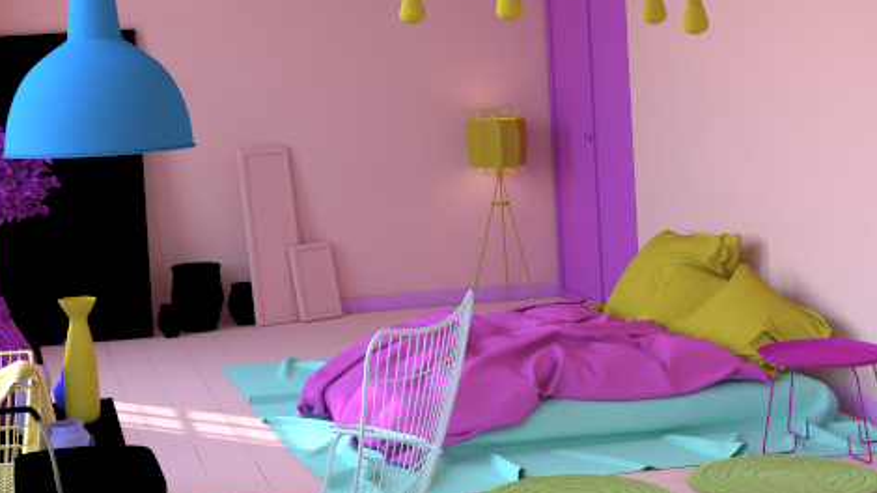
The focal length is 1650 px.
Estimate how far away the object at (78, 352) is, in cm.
520.6
